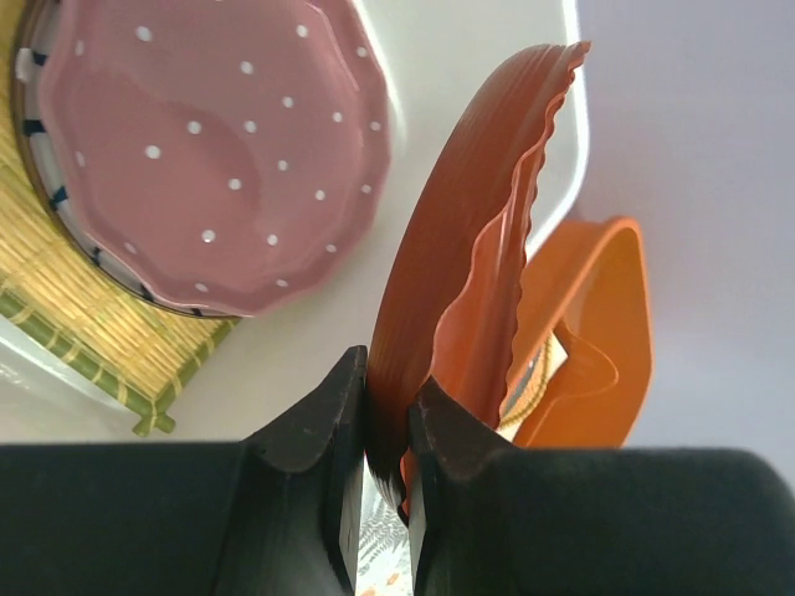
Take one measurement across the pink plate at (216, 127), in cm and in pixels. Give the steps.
Actual size ≈ 19.1 cm
Edge pixels: (57, 157), (389, 157)
Size in pixels = 389 − 57 = 332 px
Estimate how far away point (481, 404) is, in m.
0.158
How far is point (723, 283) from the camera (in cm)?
49.3
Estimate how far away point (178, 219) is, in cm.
24.9
